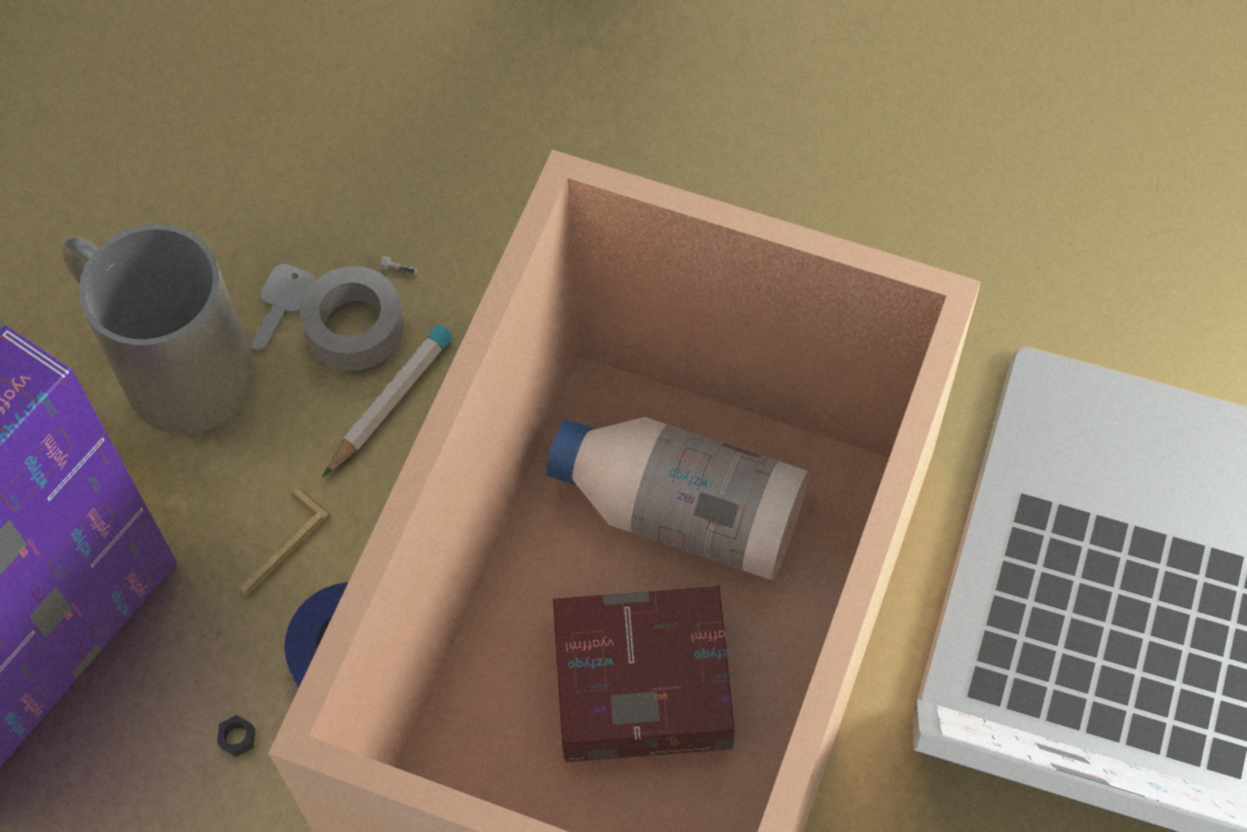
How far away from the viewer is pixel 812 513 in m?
1.010

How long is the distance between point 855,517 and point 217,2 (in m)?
0.480

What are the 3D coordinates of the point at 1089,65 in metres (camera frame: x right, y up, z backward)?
(0.262, 0.197, -1.135)

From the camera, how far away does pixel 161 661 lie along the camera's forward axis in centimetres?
98.2

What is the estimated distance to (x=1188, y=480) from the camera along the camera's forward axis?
1.005m

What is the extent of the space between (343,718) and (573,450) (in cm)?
20.7

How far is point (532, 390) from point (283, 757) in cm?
25.2

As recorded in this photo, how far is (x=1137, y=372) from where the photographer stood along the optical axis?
1.046 metres

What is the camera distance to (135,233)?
0.982m

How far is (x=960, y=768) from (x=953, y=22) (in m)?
0.438

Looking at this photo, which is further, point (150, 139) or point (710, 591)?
point (150, 139)

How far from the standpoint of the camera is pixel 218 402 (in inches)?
40.28

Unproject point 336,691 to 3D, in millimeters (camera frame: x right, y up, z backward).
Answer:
(-114, -110, -805)

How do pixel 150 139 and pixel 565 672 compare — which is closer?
pixel 565 672

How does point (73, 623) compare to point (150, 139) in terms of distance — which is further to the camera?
point (150, 139)

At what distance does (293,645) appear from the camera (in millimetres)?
965

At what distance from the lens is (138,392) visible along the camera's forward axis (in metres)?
1.003
